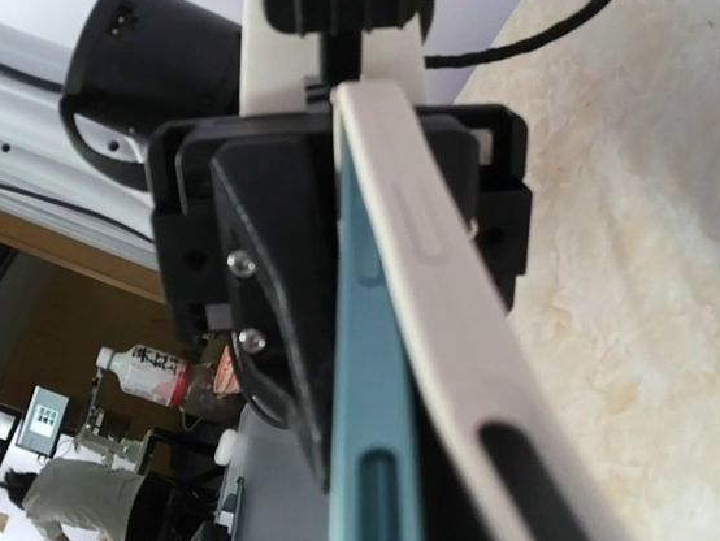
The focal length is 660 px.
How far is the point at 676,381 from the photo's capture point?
217 millimetres

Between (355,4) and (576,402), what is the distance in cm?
19.5

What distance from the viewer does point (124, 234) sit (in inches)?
29.55

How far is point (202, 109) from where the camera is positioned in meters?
0.227

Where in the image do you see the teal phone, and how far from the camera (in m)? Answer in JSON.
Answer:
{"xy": [367, 422], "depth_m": 0.067}

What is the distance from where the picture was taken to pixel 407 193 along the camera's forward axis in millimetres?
86

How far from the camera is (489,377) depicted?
0.063m

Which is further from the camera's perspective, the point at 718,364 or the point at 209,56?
the point at 209,56

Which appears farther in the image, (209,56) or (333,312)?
(209,56)

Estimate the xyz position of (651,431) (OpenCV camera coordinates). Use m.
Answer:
(0.103, 0.057, 0.219)

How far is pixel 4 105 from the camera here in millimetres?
310

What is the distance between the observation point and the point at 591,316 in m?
0.279

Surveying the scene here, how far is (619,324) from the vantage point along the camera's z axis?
25.9 centimetres

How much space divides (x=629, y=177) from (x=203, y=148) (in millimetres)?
211

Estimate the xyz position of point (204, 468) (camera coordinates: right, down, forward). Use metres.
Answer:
(-0.865, 1.101, 3.554)

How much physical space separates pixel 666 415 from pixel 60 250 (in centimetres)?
165.8

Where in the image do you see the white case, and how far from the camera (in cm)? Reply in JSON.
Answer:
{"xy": [477, 356], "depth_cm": 6.5}

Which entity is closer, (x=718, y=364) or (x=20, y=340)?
(x=718, y=364)

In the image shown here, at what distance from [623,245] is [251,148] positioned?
192 millimetres
